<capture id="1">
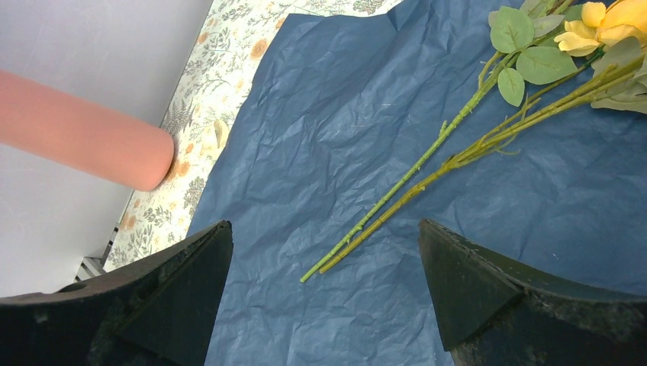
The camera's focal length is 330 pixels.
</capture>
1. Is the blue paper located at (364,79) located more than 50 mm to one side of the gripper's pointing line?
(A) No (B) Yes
(B) Yes
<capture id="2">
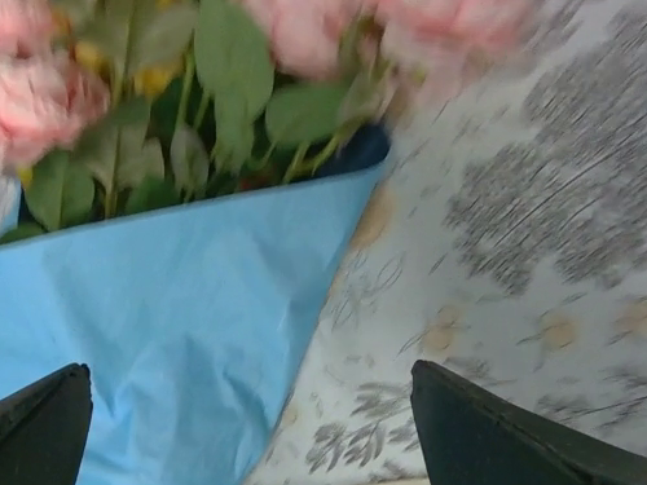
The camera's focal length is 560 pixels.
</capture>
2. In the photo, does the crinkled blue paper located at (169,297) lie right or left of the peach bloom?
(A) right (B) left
(A) right
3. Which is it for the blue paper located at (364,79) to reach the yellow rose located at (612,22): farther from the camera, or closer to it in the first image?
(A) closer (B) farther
(A) closer
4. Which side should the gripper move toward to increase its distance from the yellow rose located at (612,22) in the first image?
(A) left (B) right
(A) left
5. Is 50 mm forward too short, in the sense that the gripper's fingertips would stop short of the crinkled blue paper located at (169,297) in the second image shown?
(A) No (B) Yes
(B) Yes
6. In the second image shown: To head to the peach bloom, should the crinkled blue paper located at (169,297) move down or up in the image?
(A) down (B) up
(B) up
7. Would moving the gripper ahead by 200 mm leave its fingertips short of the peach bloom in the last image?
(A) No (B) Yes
(A) No
